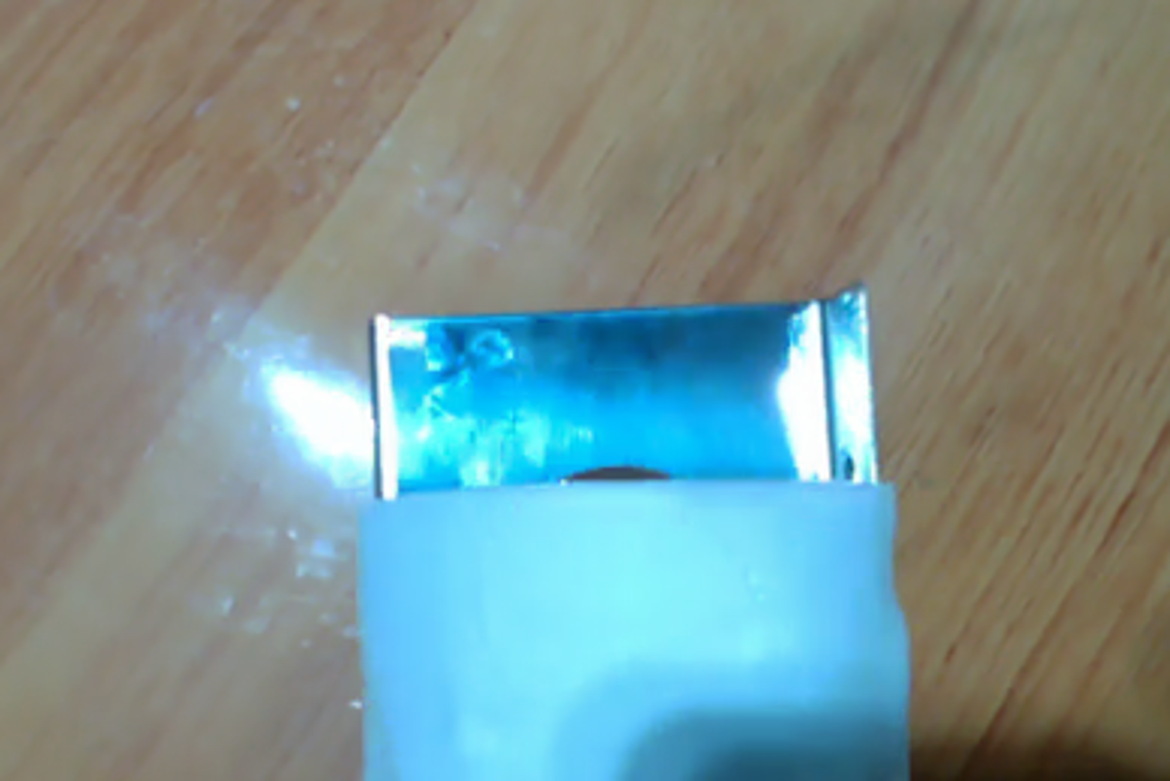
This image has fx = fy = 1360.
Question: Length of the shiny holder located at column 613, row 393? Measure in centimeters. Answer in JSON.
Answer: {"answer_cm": 10.4}

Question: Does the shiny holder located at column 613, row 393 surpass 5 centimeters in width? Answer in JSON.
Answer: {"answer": false}

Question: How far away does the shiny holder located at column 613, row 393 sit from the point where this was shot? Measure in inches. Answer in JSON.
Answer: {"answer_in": 11.4}

